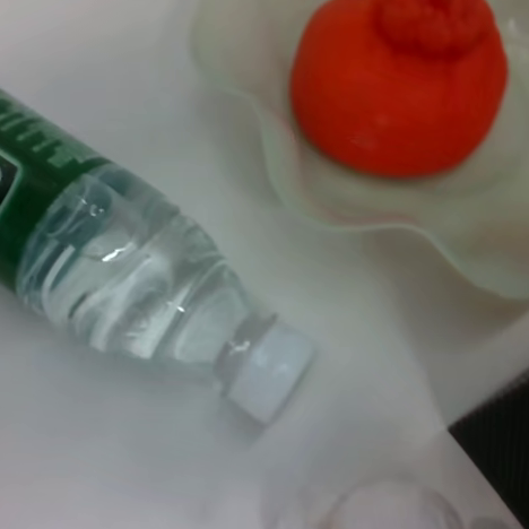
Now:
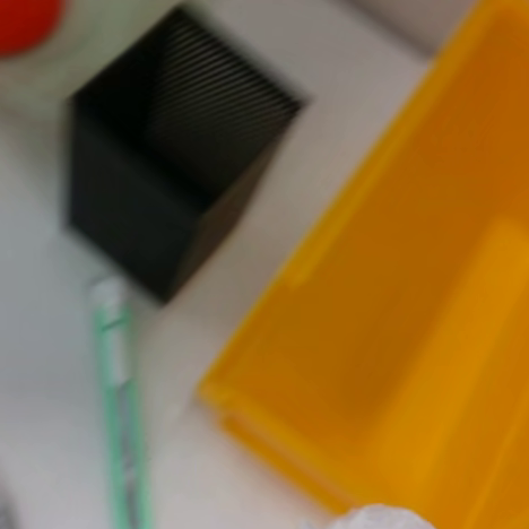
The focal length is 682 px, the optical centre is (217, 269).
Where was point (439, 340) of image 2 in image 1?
out of view
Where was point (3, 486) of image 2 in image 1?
out of view
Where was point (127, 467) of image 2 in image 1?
out of view
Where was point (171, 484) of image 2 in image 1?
out of view
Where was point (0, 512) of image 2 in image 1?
out of view
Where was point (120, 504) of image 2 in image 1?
out of view
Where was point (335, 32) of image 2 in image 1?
out of view
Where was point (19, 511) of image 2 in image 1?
out of view
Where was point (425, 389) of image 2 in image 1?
out of view
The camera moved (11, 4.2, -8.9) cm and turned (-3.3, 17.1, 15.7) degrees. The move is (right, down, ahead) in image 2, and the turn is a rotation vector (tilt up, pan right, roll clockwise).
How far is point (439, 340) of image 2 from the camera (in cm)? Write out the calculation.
Match in image 1: out of view, so can't triangulate
Depth ~ 38.9 cm
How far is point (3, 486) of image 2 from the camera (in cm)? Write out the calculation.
Match in image 1: out of view, so can't triangulate
Depth ~ 31.3 cm
